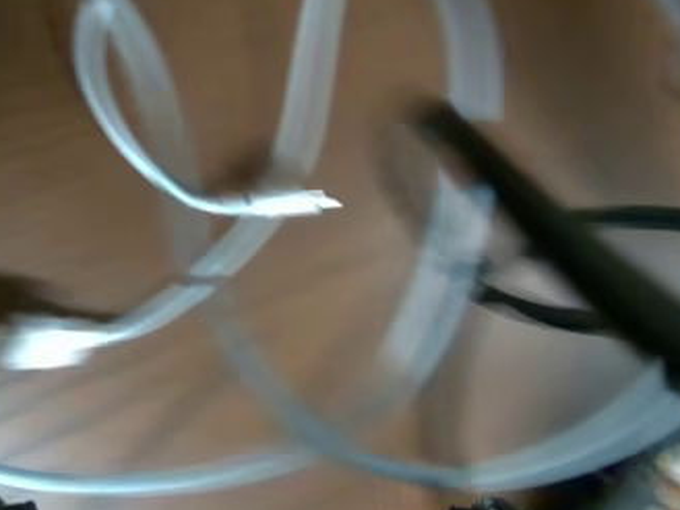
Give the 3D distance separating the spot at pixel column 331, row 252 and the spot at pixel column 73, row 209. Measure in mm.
101 mm
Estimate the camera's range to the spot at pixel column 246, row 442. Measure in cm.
22.7 cm
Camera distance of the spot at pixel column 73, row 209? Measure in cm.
16.8 cm
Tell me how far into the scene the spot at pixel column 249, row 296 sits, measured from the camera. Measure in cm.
21.7 cm
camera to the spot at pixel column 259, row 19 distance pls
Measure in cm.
20.4 cm
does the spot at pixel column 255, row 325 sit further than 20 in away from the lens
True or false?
False
